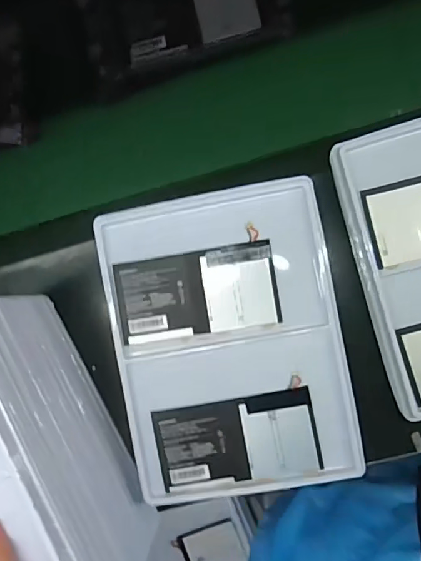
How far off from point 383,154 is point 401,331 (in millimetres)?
201

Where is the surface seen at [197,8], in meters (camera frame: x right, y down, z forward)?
(-0.016, -0.328, 0.600)

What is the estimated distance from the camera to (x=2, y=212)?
2.147 feet

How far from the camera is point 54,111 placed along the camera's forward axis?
62.8 centimetres

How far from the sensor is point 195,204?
544 millimetres

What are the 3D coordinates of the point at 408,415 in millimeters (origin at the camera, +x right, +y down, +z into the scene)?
(227, 155, 568)

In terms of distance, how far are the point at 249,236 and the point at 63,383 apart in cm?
27.0

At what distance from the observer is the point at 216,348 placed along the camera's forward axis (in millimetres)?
544

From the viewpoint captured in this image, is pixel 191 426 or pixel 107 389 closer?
pixel 191 426

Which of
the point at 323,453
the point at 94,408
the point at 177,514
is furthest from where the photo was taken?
the point at 177,514

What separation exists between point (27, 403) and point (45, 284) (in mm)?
209

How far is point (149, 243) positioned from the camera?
545 millimetres

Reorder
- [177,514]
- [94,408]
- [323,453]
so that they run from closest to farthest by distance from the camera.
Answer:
[323,453]
[94,408]
[177,514]

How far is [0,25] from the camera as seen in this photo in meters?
0.63

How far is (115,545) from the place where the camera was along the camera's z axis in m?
0.50

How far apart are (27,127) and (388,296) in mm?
490

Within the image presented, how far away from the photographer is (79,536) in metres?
0.45

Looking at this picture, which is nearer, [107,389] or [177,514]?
[107,389]

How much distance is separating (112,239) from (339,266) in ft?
0.91

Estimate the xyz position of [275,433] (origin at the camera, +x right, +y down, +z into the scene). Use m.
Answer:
(0.071, 0.168, 0.540)

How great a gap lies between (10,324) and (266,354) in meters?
0.28

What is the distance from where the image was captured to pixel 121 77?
0.62m

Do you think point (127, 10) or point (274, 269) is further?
point (127, 10)
